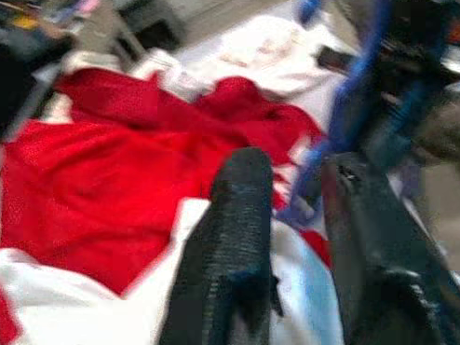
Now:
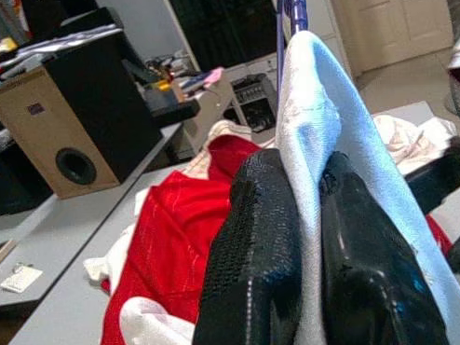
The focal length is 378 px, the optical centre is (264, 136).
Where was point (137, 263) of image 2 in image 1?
[7, 228]
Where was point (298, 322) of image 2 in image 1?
on the gripper
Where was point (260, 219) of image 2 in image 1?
on the gripper
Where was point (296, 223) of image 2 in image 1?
on the gripper
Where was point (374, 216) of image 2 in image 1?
on the gripper
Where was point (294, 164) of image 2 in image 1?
moved
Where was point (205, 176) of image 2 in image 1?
[65, 120]
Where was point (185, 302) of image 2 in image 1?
[58, 256]
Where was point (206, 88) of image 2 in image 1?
[83, 18]
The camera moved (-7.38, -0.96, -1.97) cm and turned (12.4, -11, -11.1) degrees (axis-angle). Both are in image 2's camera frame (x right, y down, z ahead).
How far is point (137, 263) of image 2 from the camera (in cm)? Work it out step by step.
In image 1: (7, 228)
Lens distortion: small
Without the rotation = (7, 228) rotated by (-12.4, 11, 11.1) degrees = (71, 261)
Disparity in x = 71 − 137 = -66 px
Pixels from centre = 71 − 264 = -193 px
Depth = (focal length × move right − pixels from centre × move ahead) / disparity = (378 × (-7.38) − (-193) × (-1.97)) / (-66) = (-2789.64 − 380.21) / (-66) = -3169.85 / (-66) = 48.0 cm
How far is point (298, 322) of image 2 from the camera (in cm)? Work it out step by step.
In image 1: it moves with the camera, so can't triangulate
Depth ≈ 6.2 cm
